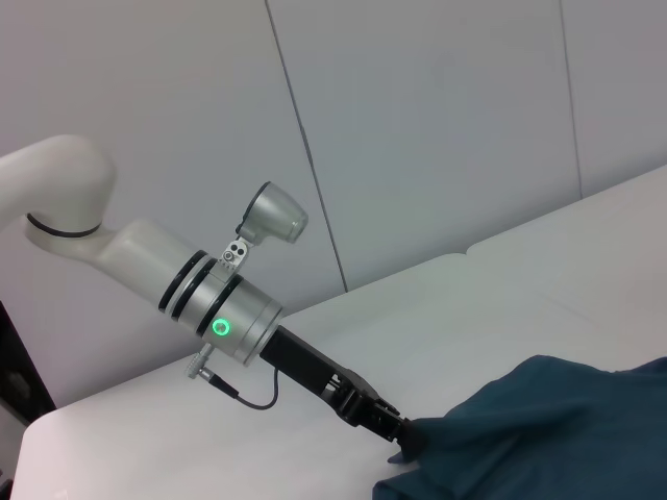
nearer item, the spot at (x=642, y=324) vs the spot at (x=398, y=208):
The spot at (x=642, y=324)
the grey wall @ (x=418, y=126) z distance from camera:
81 cm
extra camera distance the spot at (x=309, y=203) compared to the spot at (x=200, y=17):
11 cm
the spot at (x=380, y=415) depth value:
49 cm
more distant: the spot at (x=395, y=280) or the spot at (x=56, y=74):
The spot at (x=395, y=280)
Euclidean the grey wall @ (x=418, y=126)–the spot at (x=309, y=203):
17 cm
